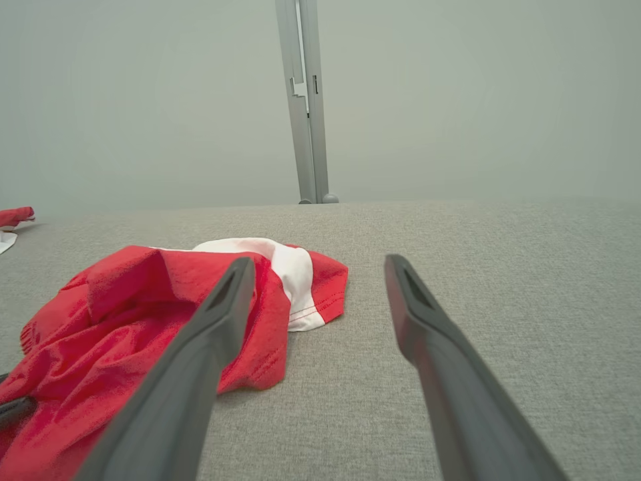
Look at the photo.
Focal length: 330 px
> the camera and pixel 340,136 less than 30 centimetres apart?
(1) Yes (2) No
2
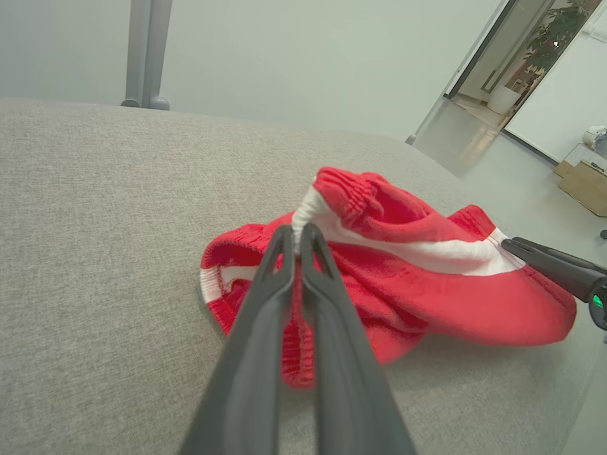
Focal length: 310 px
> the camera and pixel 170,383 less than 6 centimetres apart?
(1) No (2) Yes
1
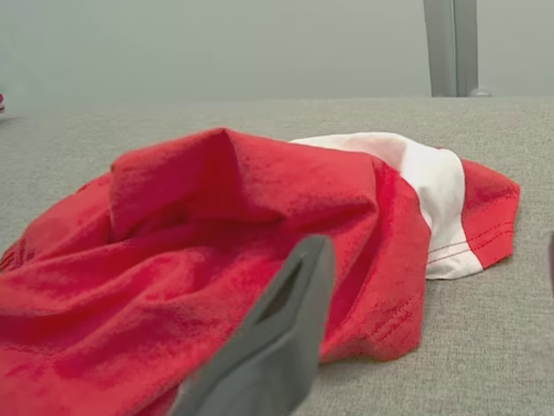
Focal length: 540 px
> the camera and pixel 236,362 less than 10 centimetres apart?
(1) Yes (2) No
1
